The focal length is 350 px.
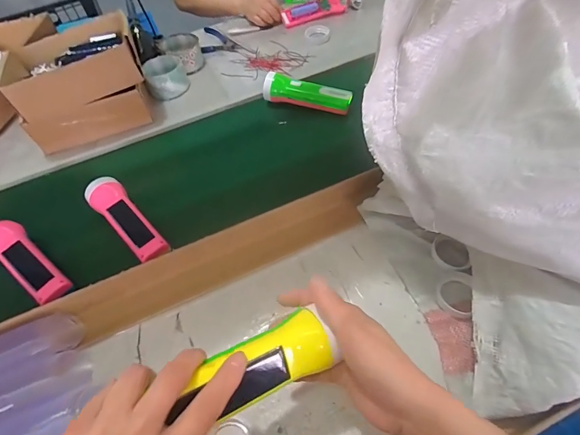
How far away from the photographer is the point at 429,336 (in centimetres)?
40.6

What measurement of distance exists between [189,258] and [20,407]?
9.11 inches

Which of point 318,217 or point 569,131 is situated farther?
point 318,217

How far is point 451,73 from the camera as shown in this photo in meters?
0.28

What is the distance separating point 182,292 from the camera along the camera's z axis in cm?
44.9

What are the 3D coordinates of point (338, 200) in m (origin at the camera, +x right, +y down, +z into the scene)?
(0.067, -0.024, 0.485)

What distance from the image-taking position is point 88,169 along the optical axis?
0.57m

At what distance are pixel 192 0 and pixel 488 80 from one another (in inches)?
34.65

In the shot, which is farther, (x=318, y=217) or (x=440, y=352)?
(x=318, y=217)

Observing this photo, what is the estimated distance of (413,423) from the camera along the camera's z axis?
245 mm

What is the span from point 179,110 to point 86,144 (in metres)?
0.18

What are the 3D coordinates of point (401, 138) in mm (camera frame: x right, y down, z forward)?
(100, -71, 314)

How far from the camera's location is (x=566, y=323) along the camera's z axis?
0.30 meters

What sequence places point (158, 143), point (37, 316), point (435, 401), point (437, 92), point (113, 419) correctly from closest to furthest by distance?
point (113, 419), point (435, 401), point (437, 92), point (37, 316), point (158, 143)

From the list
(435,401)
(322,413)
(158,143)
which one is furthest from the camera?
(158,143)

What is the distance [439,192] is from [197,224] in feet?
1.16

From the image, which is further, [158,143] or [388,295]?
[158,143]

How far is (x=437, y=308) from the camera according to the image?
41.8 centimetres

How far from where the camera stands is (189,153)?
645 millimetres

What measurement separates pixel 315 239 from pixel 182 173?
0.921ft

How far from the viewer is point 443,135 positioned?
0.28 m

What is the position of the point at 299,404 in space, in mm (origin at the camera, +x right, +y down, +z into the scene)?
(11, 203, 378)

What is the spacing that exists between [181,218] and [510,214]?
16.75 inches
